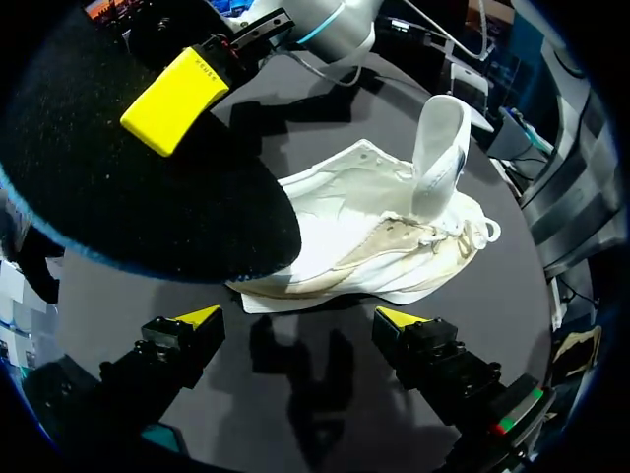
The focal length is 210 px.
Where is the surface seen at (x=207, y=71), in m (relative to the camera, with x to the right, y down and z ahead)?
(-0.037, -0.061, 0.052)

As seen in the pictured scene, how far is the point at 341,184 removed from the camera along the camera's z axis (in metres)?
0.152

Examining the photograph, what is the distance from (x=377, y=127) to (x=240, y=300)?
1.121ft

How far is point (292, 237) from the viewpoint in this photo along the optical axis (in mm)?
106

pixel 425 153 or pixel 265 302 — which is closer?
pixel 425 153

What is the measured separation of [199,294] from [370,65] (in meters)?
0.782

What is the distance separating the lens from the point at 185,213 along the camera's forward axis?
0.051 m

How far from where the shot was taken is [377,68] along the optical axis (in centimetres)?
49.3

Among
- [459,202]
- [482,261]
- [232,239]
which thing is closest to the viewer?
[232,239]

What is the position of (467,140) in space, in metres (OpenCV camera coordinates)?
(0.075, -0.045, 0.070)

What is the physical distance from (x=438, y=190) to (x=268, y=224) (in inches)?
3.23

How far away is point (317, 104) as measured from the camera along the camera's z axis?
353 mm

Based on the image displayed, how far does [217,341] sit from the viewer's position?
89mm

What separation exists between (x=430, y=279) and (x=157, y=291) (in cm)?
29.5

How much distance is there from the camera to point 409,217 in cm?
10.9

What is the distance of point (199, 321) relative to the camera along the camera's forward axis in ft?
0.253

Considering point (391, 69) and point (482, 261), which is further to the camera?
point (391, 69)

